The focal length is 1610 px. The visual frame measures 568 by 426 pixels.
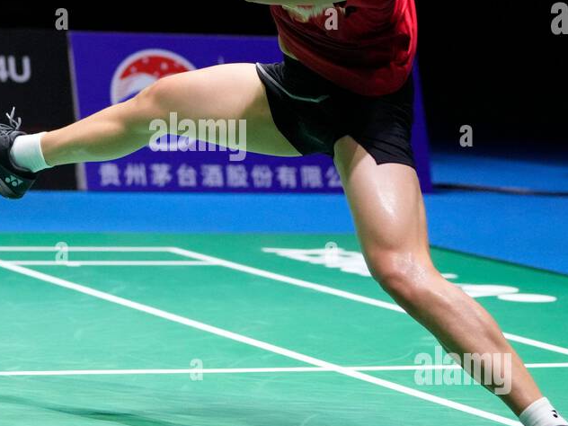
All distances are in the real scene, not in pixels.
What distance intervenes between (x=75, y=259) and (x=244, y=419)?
333 centimetres

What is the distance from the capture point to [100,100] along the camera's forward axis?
11121mm

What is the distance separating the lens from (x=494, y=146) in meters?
16.3

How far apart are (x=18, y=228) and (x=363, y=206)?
5334mm

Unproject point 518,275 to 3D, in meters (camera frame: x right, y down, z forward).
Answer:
(1.23, 0.33, 8.59)

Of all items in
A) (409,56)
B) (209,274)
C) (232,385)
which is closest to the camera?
(409,56)

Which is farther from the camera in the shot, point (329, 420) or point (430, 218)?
point (430, 218)

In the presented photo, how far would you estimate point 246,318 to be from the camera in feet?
23.3

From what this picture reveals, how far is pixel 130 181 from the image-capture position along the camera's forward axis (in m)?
11.5

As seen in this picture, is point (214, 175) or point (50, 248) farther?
point (214, 175)

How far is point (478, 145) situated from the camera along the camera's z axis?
16.3m

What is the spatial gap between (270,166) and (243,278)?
12.0 ft

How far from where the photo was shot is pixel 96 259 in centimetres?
853

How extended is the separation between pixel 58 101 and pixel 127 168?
77 cm

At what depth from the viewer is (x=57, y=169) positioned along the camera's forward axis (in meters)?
11.4

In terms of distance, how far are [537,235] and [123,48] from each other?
3.15 m

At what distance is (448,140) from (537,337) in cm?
994

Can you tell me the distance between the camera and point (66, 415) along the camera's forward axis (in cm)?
525

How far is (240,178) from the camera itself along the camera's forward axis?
11.7m

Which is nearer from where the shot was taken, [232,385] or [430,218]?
[232,385]

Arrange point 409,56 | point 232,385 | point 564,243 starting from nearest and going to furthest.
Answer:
point 409,56 → point 232,385 → point 564,243

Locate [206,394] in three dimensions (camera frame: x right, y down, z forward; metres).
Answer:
(-0.27, 0.64, 5.67)

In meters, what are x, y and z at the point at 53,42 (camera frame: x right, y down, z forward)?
(-1.60, -1.18, 11.10)
